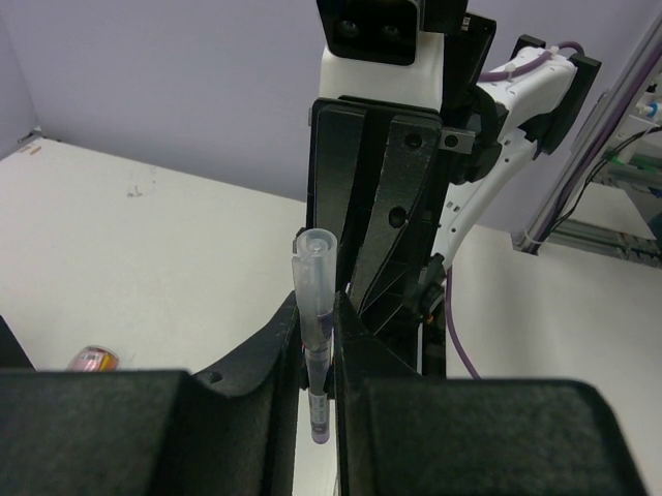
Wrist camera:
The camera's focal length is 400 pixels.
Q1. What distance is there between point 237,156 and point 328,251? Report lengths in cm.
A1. Around 74.3 cm.

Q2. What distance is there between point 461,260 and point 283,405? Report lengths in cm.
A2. Around 68.4 cm.

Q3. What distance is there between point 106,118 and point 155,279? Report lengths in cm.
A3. Around 42.4 cm.

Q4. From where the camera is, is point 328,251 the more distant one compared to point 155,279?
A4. Nope.

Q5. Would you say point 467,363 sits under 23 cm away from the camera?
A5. Nope.

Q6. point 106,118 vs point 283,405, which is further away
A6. Point 106,118.

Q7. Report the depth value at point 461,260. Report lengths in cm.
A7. Around 73.0 cm.

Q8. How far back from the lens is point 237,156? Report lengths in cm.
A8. Around 80.6 cm.

